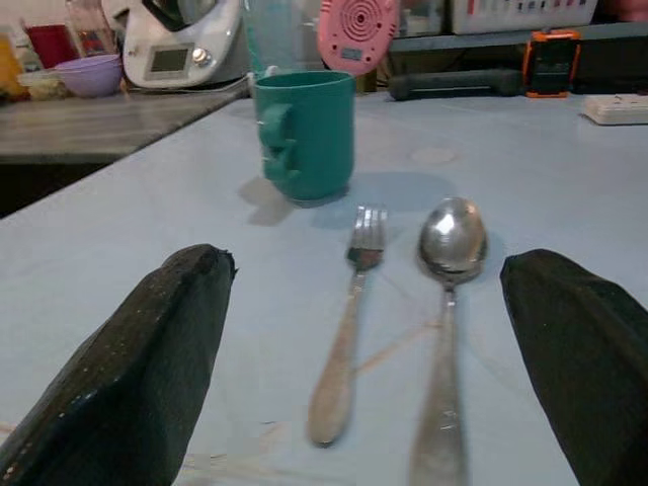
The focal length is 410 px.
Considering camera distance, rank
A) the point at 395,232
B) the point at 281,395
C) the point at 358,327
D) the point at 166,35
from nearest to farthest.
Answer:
1. the point at 281,395
2. the point at 358,327
3. the point at 395,232
4. the point at 166,35

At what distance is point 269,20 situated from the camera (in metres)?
0.549

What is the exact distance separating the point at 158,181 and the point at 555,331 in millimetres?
396

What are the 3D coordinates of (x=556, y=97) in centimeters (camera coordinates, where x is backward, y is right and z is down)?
(-57.0, 32.2, -19.3)

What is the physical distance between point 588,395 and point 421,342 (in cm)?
11.7

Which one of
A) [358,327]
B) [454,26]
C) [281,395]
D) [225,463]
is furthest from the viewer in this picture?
[454,26]

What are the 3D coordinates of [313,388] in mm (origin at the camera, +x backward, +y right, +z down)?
(-168, -4, 62)

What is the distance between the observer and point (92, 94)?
3.046ft

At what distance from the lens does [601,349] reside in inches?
2.59

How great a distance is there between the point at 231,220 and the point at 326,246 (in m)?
0.088

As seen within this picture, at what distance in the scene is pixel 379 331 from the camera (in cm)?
19.3

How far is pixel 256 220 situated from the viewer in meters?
0.309

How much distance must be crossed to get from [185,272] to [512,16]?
71.7 cm

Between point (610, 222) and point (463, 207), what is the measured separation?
10.9 centimetres

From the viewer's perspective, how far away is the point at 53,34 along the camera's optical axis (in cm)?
111.1

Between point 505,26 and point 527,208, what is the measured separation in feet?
1.565

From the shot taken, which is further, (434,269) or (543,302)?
(434,269)

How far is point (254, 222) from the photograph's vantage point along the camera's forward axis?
1.004 feet

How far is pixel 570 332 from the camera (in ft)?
0.243

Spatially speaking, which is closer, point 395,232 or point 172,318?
point 172,318

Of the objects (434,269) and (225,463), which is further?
(434,269)

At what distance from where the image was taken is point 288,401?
0.535 ft

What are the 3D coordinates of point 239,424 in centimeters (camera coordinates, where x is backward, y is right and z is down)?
(-15.6, -3.2, 7.1)
